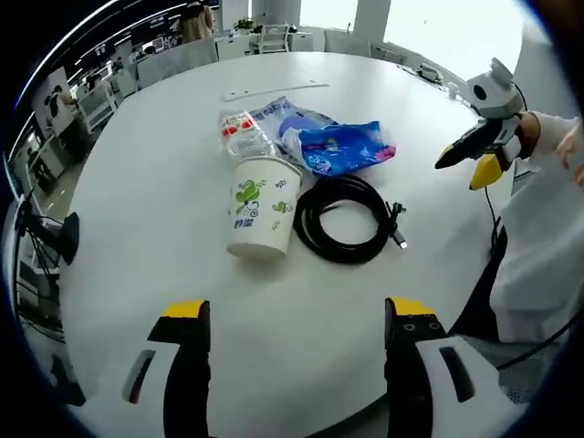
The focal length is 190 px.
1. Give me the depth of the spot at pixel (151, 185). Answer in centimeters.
22.9 centimeters
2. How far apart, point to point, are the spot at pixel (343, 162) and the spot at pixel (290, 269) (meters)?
0.136 meters
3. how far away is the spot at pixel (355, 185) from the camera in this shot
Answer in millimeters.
227 millimeters
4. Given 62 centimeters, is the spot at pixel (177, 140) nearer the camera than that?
Yes
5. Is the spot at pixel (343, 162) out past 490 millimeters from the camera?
No
